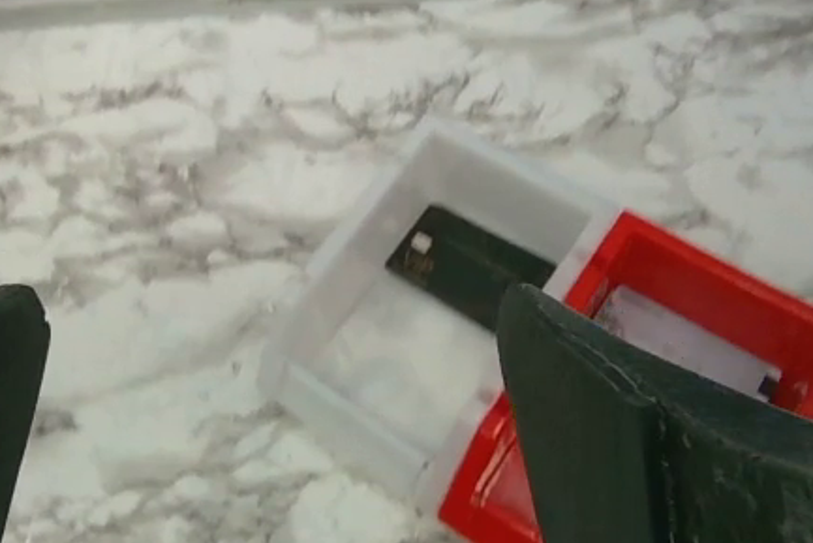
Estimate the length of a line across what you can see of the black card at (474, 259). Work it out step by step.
Real size ~ 5.3 cm
Opposite edges: (447, 304), (490, 233)
Size in the image = sqrt((490 - 447)**2 + (304 - 233)**2) = 83 px
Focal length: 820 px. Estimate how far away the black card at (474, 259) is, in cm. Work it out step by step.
Distance from the camera = focal length * real size / size in the image = 820 * 5.3 / 83 = 52.4 cm
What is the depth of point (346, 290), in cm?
49.7
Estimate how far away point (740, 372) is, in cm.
43.3
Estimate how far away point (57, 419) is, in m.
0.508
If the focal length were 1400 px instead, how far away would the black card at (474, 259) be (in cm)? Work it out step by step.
Distance from the camera = focal length * real size / size in the image = 1400 * 5.3 / 83 = 89.4 cm
